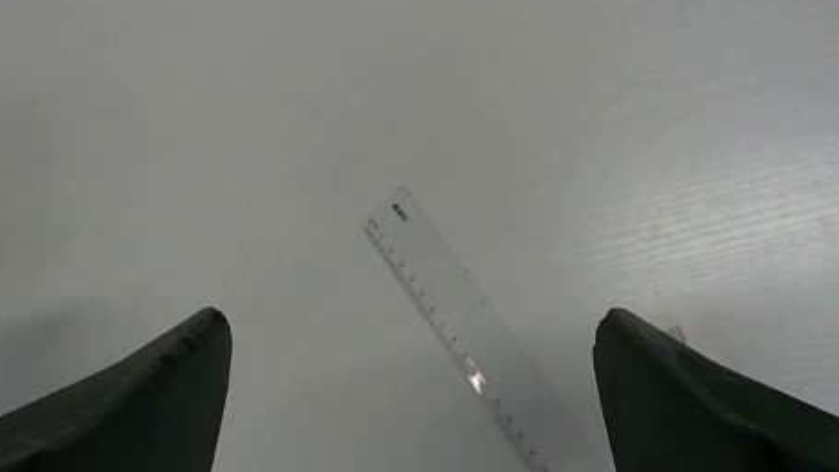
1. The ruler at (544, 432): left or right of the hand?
Confirmed: right.
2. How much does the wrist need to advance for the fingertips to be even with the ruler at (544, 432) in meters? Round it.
Roughly 0.07 m.
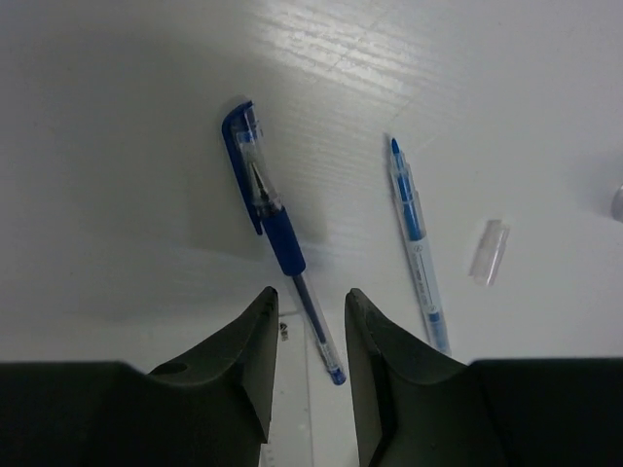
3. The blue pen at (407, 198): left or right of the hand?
Confirmed: right.
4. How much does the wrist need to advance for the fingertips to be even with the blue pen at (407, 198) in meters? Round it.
Roughly 0.03 m.
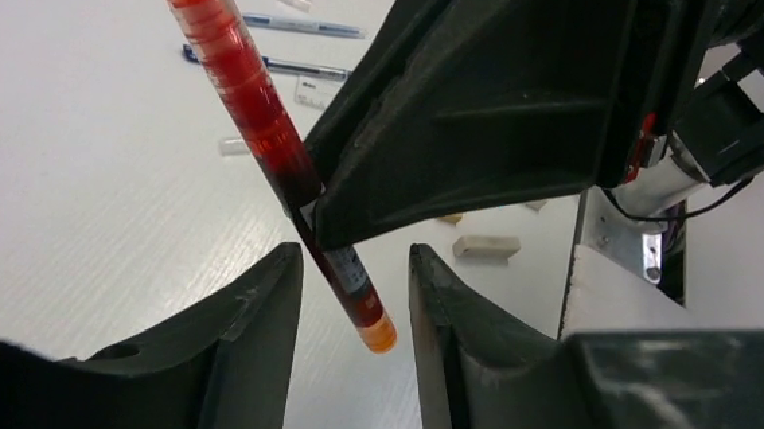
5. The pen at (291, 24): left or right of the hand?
Confirmed: left.
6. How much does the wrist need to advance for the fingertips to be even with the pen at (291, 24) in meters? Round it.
Roughly 0.36 m.
